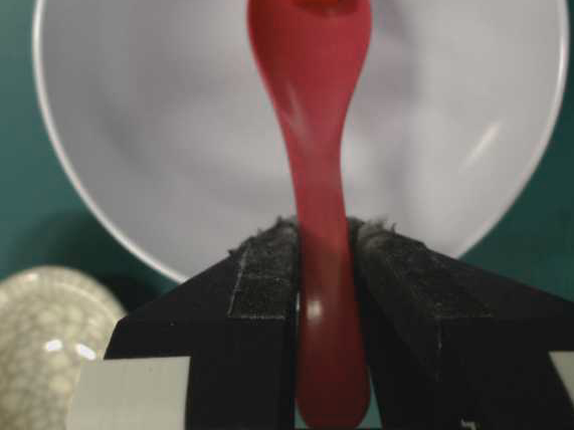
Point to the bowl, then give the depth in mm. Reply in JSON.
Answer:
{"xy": [154, 115], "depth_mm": 225}

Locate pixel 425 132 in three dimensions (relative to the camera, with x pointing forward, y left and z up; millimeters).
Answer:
(228, -48, 29)

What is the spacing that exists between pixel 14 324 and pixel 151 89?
101mm

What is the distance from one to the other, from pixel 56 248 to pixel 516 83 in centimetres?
17.7

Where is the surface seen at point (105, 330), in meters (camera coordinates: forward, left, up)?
(0.241, 0.067, -0.043)

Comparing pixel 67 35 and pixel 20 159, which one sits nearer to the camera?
pixel 67 35

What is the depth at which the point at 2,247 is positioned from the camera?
255 millimetres

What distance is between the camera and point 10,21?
0.813 ft

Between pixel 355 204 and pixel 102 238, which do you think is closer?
pixel 355 204

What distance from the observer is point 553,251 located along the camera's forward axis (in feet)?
0.838

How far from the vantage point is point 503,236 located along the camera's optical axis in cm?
25.5

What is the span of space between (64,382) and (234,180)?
105 mm

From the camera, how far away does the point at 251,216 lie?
0.223 meters

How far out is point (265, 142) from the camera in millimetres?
238

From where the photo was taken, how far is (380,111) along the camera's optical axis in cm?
23.7

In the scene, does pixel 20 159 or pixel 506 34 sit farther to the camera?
pixel 20 159

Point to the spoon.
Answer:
(314, 115)

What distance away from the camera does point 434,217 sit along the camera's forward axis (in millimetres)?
203
